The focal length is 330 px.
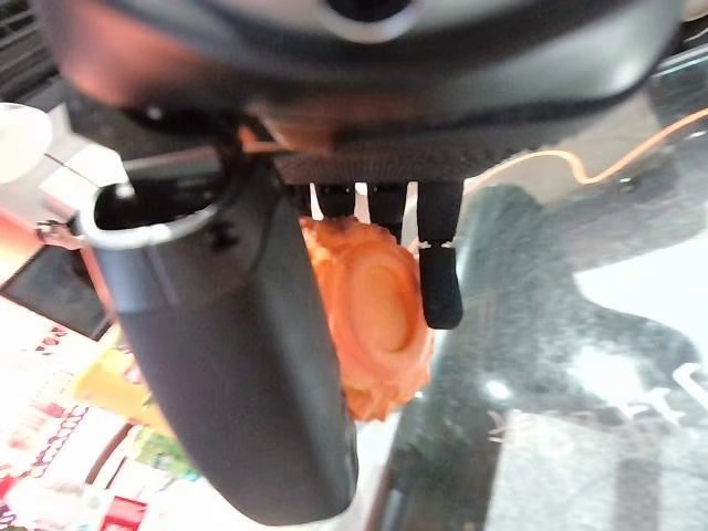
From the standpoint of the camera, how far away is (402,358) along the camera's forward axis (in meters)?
0.117

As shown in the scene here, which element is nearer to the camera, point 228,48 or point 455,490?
point 228,48

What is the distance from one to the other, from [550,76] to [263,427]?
0.076m

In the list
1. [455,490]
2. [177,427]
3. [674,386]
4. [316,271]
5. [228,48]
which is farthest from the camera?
[455,490]

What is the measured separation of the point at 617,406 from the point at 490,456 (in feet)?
0.225

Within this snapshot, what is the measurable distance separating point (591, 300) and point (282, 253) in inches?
7.64

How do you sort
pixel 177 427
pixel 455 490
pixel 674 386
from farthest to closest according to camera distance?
pixel 455 490 → pixel 674 386 → pixel 177 427

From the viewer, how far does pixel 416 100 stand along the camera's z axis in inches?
1.79

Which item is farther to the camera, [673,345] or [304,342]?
[673,345]

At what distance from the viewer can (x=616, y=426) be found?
0.473ft

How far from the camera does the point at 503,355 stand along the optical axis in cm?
21.3

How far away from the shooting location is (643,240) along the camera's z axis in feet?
0.595

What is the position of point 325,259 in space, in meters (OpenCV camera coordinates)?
(-0.009, -0.005, 0.115)

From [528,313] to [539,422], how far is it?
0.070 m

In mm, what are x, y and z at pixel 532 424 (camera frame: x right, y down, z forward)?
(94, 78, 174)

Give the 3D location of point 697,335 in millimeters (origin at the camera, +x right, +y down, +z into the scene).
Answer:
(145, 26, 138)

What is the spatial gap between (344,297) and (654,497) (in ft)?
0.456

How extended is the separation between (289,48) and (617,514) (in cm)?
18.6

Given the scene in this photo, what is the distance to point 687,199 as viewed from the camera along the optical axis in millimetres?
173

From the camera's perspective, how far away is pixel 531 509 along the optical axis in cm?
15.3

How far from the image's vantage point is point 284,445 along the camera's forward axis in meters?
0.072

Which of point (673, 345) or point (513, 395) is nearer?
point (673, 345)

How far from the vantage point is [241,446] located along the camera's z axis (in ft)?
0.227
